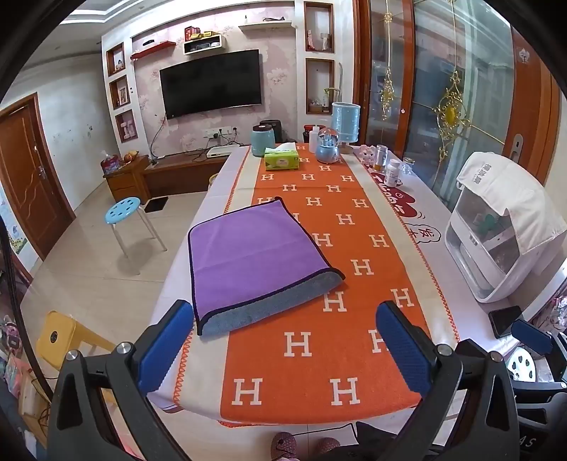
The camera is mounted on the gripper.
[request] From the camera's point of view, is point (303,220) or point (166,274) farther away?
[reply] point (166,274)
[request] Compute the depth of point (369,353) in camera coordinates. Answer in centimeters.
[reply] 31.3 centimetres
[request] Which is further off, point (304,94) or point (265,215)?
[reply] point (304,94)
